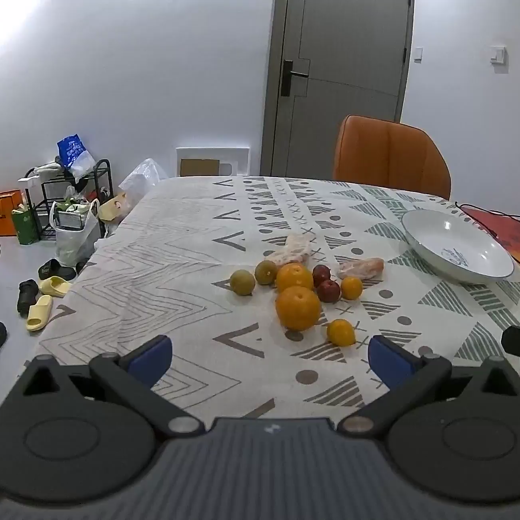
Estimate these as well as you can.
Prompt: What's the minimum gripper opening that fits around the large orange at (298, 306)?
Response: 39 mm.

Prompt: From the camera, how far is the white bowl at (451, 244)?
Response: 451 mm.

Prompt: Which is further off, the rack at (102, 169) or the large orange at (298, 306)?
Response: The rack.

